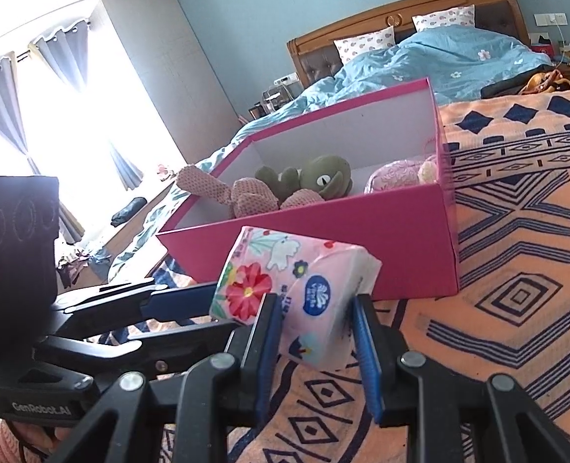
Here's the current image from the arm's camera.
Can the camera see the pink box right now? yes
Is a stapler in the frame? no
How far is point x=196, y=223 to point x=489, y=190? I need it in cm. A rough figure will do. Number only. 34
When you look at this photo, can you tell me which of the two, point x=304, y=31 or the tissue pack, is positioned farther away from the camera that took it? point x=304, y=31
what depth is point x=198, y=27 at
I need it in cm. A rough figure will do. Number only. 248
